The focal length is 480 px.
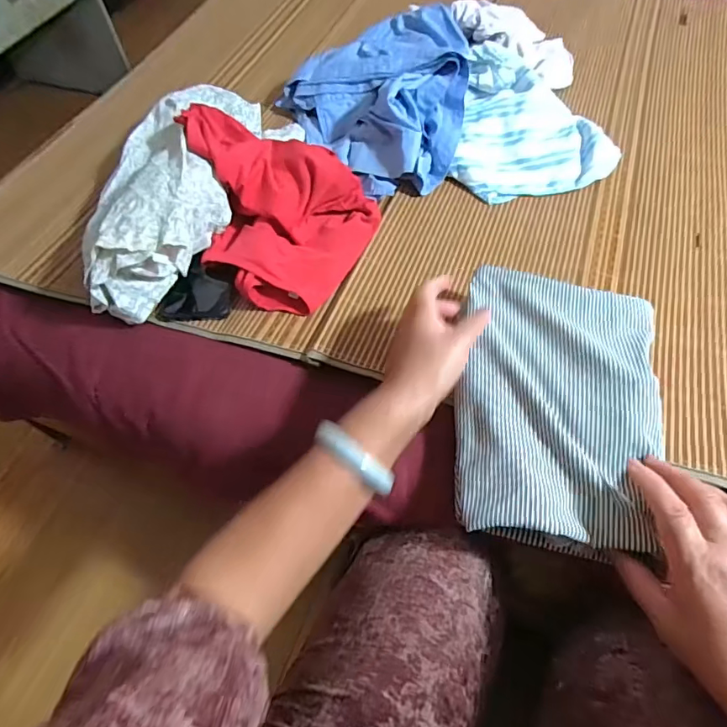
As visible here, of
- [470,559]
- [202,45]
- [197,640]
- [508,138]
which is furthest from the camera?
[202,45]

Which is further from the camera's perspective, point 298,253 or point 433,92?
point 433,92

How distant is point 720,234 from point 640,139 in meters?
0.20

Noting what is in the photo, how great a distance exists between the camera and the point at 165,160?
556 millimetres

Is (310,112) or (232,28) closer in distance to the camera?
(310,112)

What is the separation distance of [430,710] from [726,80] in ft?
3.22

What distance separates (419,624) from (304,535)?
0.14 metres

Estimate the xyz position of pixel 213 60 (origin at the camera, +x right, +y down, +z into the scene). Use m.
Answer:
(-0.267, -0.540, 0.835)

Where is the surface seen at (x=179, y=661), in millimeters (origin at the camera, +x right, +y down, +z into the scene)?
(-100, 161, 270)

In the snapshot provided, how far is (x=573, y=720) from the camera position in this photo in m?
0.39

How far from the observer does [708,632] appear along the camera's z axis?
1.034ft

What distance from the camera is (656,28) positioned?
826 millimetres

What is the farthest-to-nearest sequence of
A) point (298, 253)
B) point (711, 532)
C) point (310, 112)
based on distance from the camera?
point (310, 112)
point (298, 253)
point (711, 532)

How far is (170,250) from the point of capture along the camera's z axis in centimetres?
48.6

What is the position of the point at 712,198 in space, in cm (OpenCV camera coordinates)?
(45.4, -21.6, 61.4)

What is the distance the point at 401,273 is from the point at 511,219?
17.4 centimetres

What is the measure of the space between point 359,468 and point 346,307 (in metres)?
0.22

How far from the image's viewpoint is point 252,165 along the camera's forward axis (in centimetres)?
56.8

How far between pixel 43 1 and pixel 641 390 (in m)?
1.54

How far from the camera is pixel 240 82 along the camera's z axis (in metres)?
0.84

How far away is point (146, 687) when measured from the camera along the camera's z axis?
0.821ft

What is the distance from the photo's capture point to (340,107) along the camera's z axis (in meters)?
0.71

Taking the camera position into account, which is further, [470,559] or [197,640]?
[470,559]
